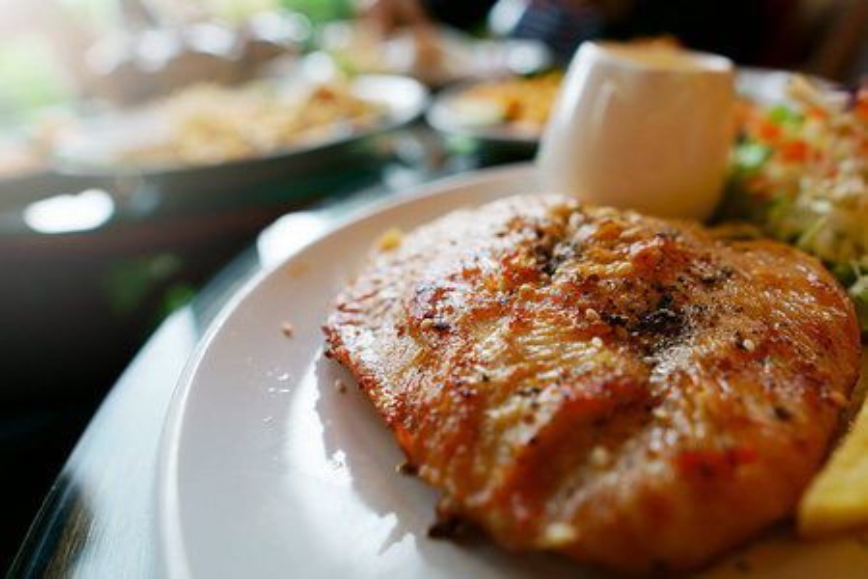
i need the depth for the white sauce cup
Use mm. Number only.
274
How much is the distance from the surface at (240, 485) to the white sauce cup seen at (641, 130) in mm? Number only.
179
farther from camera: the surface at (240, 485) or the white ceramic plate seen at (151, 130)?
white ceramic plate seen at (151, 130)
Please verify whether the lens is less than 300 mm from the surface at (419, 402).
Yes.
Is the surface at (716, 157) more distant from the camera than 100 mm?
Yes.
